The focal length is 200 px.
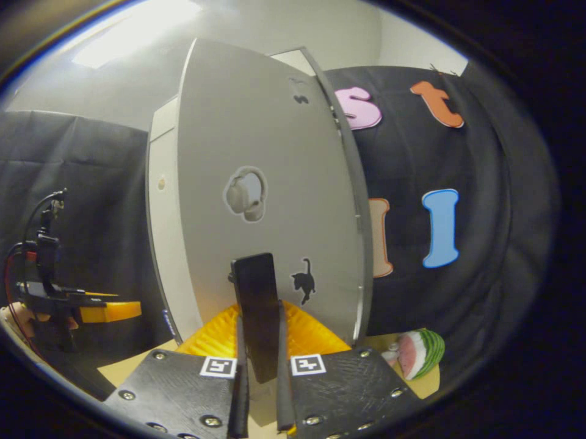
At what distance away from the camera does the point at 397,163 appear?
1.613 ft

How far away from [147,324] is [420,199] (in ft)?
3.48

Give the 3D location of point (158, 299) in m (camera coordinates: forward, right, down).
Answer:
(0.521, -0.466, 0.328)

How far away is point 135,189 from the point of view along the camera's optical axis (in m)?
0.58

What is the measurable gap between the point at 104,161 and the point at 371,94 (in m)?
1.03

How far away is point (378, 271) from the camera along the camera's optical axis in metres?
0.53

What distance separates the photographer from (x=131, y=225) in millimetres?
540

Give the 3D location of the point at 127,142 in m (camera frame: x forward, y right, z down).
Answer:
(0.570, -0.703, -0.405)

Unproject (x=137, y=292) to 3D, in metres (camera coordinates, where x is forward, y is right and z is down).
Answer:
(0.491, -0.543, 0.300)

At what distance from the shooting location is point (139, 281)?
1.658 ft

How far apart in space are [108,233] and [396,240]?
94.8 centimetres

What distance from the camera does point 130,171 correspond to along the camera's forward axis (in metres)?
0.57

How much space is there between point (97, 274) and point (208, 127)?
775 millimetres

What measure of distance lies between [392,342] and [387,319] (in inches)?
3.91

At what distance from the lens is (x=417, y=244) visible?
0.49 meters

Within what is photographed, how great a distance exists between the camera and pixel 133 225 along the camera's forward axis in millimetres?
548

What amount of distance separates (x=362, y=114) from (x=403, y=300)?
670 mm

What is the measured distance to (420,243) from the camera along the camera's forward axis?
1.588 feet
